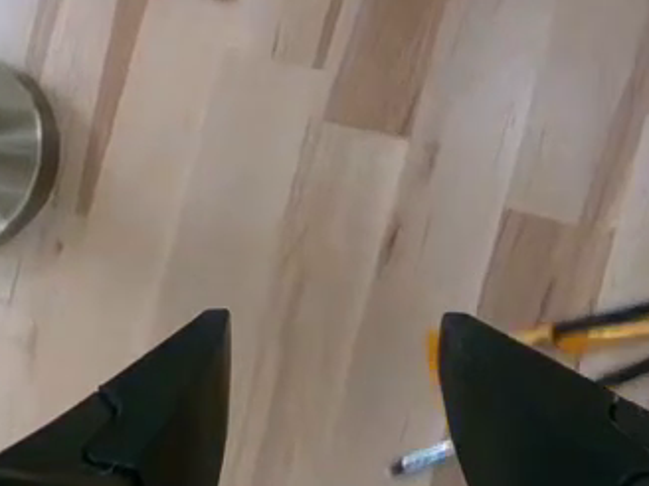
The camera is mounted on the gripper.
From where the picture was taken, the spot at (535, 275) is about 27 cm away.
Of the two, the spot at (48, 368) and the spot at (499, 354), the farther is the spot at (48, 368).
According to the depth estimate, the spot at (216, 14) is 29 cm from the camera.
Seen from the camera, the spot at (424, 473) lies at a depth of 27 cm.
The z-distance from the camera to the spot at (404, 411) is 27 cm.
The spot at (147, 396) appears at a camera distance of 7 cm.
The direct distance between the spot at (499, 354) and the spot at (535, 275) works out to 19 cm.
